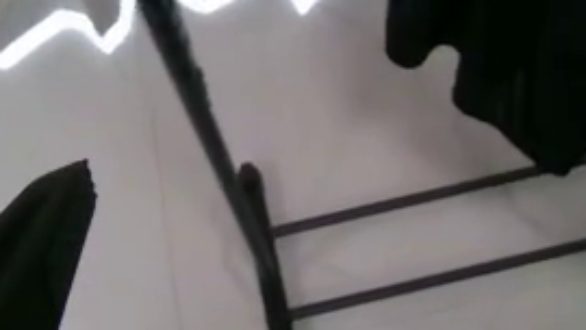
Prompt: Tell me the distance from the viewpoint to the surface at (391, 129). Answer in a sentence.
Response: The distance between the lens and the surface at (391, 129) is 1.23 m.

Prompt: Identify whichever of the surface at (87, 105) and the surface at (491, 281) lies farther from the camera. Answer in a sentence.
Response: Comparing the surface at (87, 105) with the surface at (491, 281), the object at greater depth is the surface at (87, 105).

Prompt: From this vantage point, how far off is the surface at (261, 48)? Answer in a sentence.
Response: The image puts the surface at (261, 48) at a depth of 1.32 m.

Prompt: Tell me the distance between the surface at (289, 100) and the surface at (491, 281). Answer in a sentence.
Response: The estimated distance from the surface at (491, 281) to the surface at (289, 100) is 0.47 m.

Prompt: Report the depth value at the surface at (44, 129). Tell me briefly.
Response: The surface at (44, 129) is at a depth of 1.25 m.

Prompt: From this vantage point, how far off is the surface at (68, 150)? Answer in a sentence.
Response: Measured from the camera, the surface at (68, 150) is 1.23 m away.

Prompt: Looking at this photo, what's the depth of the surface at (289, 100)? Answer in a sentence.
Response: The camera is separated from the surface at (289, 100) by 1.27 m.

